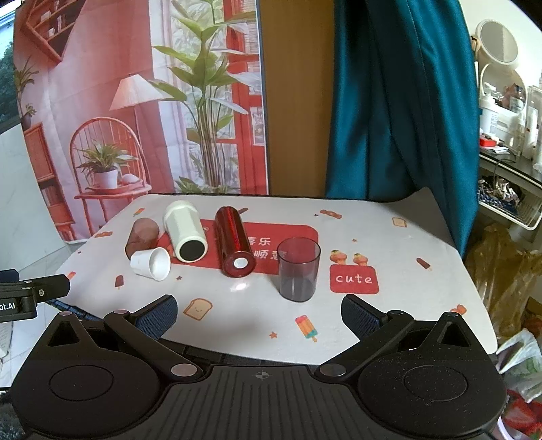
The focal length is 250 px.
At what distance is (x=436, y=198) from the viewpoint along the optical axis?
52.5cm

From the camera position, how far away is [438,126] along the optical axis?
37.5 centimetres

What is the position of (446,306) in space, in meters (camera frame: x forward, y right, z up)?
(0.358, 0.343, -0.129)

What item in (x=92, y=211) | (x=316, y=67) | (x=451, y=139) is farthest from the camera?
(x=92, y=211)

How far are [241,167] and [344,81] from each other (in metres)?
0.52

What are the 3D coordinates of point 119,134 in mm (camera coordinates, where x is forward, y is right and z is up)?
(859, -571, 415)

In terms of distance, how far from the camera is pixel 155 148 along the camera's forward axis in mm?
903

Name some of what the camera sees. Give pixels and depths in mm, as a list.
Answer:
- counter [423,230]: 554 mm

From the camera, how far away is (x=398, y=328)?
0.07 metres

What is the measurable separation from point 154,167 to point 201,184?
0.699 feet

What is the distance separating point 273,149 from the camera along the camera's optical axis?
0.87 m

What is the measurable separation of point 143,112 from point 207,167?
347 mm

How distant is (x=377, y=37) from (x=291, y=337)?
0.63 m

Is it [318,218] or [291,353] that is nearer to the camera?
[291,353]

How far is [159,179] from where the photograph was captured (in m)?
0.98

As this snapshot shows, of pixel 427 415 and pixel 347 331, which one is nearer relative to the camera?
pixel 427 415

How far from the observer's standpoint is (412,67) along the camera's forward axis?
1.133 feet

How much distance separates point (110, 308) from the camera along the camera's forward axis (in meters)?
0.41
